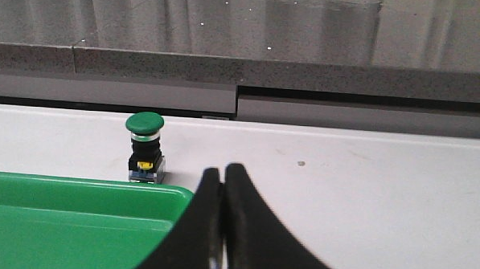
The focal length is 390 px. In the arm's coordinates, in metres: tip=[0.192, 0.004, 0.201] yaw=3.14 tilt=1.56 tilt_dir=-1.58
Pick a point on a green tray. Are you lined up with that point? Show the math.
Green tray: pixel (41, 231)
Spot straight below the gripper: below the picture
Offset right in the picture ≈ -0.158 m
Offset up in the picture ≈ 0.190 m
Picture right, in the arm's axes = (cos(yaw), sin(yaw)) = (cos(3.14), sin(3.14)) = (-1.000, 0.002)
Picture up, in the arm's axes = (-sin(yaw), cos(yaw)) = (-0.002, -1.000)
Move = offset right × picture right + offset up × picture up = -0.158 × (-1.000, 0.002) + 0.190 × (-0.002, -1.000) = (0.158, -0.190) m
New position = tip + move = (0.192, 0.004) + (0.158, -0.190) = (0.350, -0.186) m
Length of the move = √(0.158² + (-0.190)²) = 0.247 m
Lined up (within 0.02 m)? 0.247 ≥ 0.02, so no
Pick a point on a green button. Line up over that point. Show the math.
Green button: pixel (145, 123)
Spot straight below the gripper: below the picture
Offset right in the picture ≈ -0.075 m
Offset up in the picture ≈ 0.258 m
Picture right, in the arm's axes = (cos(yaw), sin(yaw)) = (cos(3.14), sin(3.14)) = (-1.000, 0.002)
Picture up, in the arm's axes = (-sin(yaw), cos(yaw)) = (-0.002, -1.000)
Move = offset right × picture right + offset up × picture up = -0.075 × (-1.000, 0.002) + 0.258 × (-0.002, -1.000) = (0.074, -0.258) m
New position = tip + move = (0.192, 0.004) + (0.074, -0.258) = (0.266, -0.254) m
Length of the move = √(0.074² + (-0.258)²) = 0.268 m
Lined up before the move (within 0.02 m)? 0.268 ≥ 0.02, so no
